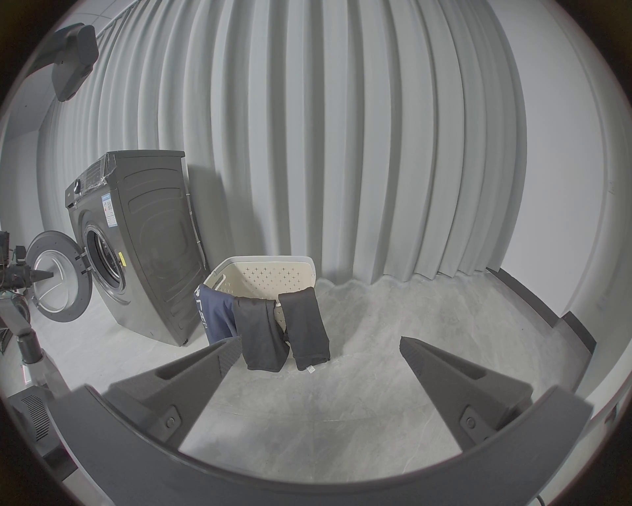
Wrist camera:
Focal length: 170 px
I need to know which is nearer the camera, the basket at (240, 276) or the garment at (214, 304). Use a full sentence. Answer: Between the basket at (240, 276) and the garment at (214, 304), the lens is nearest to the garment.
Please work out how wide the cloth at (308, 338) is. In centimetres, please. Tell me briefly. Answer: Measured across, the cloth at (308, 338) comes to 11.6 centimetres.
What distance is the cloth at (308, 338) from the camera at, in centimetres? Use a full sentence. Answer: The range from the camera to the cloth at (308, 338) is 50.2 centimetres.
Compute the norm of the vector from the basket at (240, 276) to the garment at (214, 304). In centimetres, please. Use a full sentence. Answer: Going straight from the basket at (240, 276) to the garment at (214, 304) covers 28.4 centimetres.
